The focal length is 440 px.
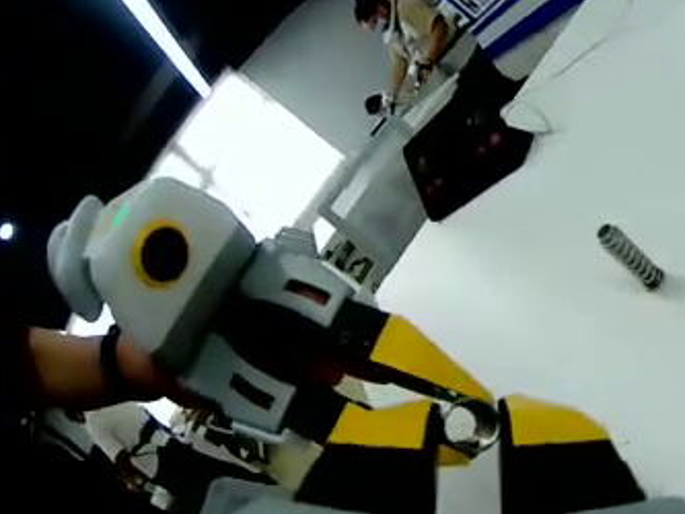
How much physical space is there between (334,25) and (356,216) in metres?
3.796

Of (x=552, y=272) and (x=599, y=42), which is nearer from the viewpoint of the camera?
(x=552, y=272)

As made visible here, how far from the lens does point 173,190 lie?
170mm

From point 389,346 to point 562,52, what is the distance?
2.505ft

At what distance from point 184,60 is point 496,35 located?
2.703 m

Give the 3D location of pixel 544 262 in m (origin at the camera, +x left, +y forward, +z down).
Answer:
(-0.178, 0.357, 0.007)

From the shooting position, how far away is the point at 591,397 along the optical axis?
0.726 feet

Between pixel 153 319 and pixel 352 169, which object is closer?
pixel 153 319

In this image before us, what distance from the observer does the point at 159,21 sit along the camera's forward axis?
7.883 feet

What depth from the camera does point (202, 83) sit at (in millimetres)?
3871

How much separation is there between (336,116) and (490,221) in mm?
4250

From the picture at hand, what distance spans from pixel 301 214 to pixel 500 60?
254.0 cm

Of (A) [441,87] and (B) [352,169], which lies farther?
(A) [441,87]

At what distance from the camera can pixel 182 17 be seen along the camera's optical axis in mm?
3504

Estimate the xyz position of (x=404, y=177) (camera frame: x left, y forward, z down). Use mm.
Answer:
(-211, 1471, -274)

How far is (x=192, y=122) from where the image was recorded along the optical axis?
4.424m

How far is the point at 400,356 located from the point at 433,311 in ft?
1.240

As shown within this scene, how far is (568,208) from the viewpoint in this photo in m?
0.368

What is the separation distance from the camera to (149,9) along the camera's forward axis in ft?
7.194

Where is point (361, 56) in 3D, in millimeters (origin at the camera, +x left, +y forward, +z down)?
(-120, 4452, -2199)

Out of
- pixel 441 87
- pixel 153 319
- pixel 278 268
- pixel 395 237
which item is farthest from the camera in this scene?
pixel 441 87

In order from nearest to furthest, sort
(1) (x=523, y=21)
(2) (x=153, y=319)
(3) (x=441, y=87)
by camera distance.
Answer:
(2) (x=153, y=319)
(3) (x=441, y=87)
(1) (x=523, y=21)

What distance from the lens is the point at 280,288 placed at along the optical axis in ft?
0.629
